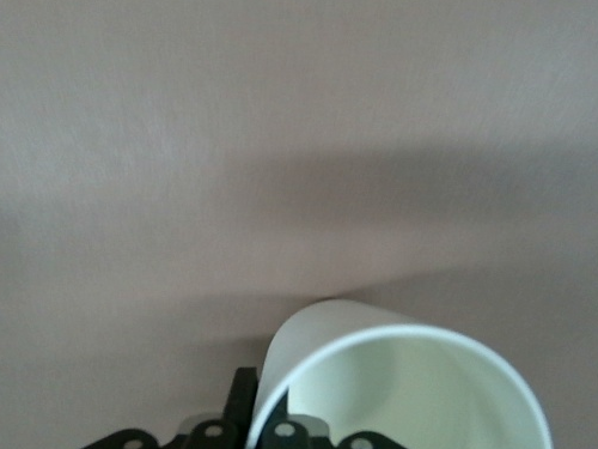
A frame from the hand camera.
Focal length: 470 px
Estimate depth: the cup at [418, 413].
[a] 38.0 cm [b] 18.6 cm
[b]

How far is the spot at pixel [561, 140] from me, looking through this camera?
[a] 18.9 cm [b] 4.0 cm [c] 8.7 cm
[a]

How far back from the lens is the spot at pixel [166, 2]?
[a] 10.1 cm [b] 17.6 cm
[b]

